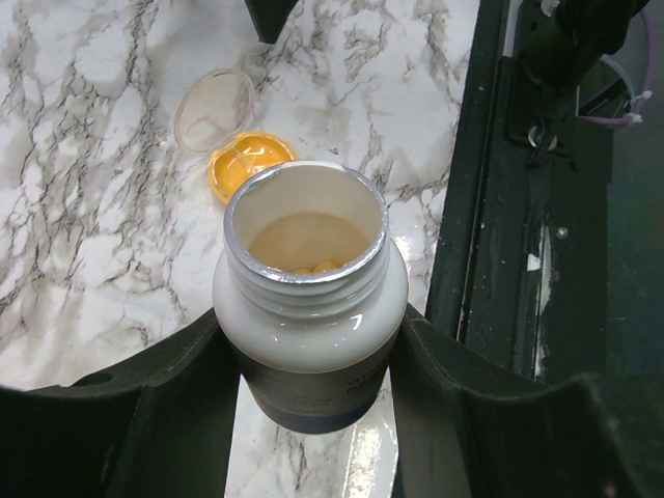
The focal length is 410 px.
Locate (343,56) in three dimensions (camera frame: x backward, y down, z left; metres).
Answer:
(-0.404, -0.197, -0.009)

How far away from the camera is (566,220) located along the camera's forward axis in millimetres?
377

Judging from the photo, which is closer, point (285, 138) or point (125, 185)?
point (125, 185)

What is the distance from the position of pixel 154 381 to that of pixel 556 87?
0.46m

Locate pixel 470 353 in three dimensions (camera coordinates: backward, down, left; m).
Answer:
(-0.091, 0.022, -0.031)

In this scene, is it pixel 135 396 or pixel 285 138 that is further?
pixel 285 138

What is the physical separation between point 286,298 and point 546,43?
16.74 inches

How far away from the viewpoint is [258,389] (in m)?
0.11

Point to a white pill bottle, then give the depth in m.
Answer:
(309,311), 0.085 m

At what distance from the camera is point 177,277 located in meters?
0.31

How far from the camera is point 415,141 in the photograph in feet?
1.26

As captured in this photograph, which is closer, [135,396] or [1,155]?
[135,396]

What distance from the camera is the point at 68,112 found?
0.34 meters

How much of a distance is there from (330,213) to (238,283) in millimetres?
31

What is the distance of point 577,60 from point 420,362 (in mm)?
402

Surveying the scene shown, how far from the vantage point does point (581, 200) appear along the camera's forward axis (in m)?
0.39

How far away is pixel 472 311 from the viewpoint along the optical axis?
0.34 metres

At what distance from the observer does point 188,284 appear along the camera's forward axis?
31.3 centimetres
